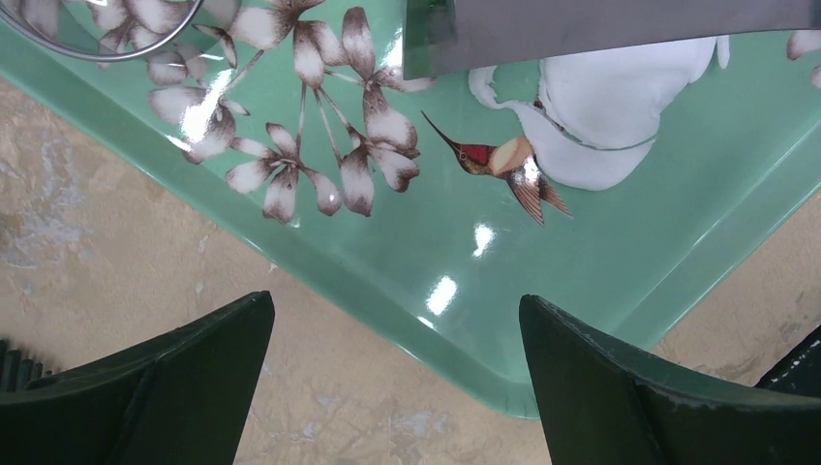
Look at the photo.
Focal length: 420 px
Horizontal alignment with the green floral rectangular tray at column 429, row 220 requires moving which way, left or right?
Right.
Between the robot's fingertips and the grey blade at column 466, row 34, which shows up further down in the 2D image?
The robot's fingertips.
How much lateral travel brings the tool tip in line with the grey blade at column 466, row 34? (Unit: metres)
Right: 0.029 metres.
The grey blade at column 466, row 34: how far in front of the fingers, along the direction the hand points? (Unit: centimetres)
9.6 centimetres.
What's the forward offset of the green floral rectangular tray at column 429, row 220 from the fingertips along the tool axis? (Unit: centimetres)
5.5 centimetres.
